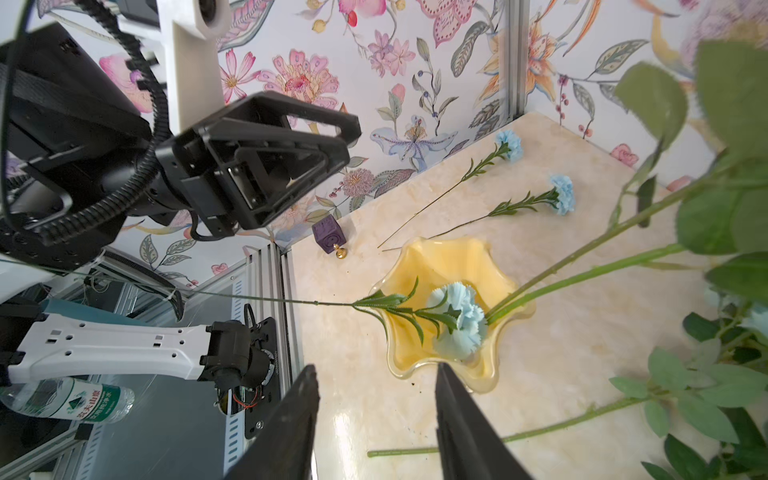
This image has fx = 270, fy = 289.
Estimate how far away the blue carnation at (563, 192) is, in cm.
44.8
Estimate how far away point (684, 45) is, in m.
0.35
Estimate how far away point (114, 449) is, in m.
0.58
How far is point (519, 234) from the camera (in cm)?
50.1
